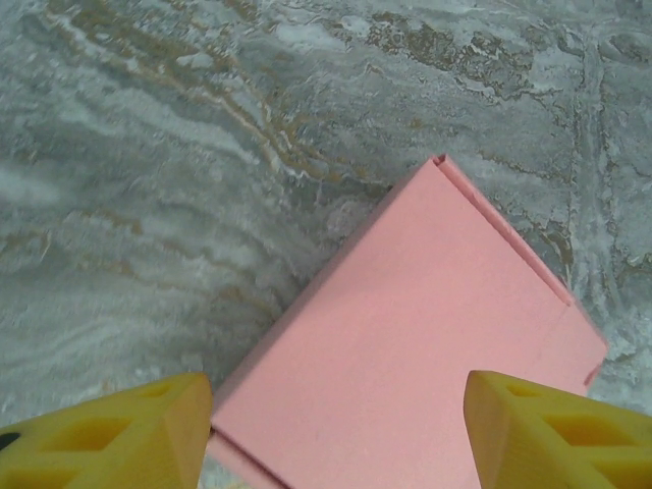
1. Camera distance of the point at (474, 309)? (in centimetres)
17.8 cm.
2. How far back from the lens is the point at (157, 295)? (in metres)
About 0.176 m.
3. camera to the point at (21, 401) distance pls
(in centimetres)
It's roughly 15.5 cm from the lens.
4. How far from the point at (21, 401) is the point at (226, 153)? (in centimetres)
Around 13.3 cm, point to point.
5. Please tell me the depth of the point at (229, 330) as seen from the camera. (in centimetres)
It's 18.4 cm away.
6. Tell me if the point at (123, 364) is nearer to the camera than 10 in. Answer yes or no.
Yes.
